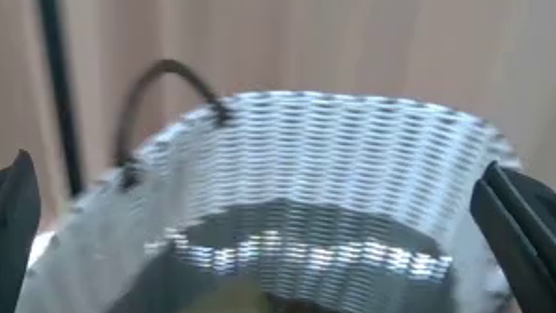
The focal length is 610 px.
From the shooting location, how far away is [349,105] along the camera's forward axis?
66.8 centimetres

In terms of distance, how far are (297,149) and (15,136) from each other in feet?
1.454

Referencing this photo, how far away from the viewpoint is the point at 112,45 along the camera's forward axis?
82.3 cm

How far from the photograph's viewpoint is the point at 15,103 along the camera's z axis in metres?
0.840

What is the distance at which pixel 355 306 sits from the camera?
761mm

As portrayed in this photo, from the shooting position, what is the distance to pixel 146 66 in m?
0.842

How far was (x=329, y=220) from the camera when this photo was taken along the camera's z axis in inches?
29.41

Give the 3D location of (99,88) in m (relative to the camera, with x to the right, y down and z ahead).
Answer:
(-0.254, -0.096, 0.857)

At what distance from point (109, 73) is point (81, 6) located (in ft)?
0.333

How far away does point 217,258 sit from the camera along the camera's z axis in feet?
2.391

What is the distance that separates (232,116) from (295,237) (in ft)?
0.606

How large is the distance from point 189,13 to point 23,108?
0.906 feet

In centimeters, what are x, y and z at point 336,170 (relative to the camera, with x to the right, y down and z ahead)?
(6.7, 1.8, 71.9)

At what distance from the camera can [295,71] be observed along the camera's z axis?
0.884 metres

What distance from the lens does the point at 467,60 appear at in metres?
0.919

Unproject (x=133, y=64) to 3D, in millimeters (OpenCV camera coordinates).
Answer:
(-201, -127, 840)

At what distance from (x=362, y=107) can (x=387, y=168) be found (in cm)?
7.5

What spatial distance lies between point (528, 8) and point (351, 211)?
40.0 centimetres
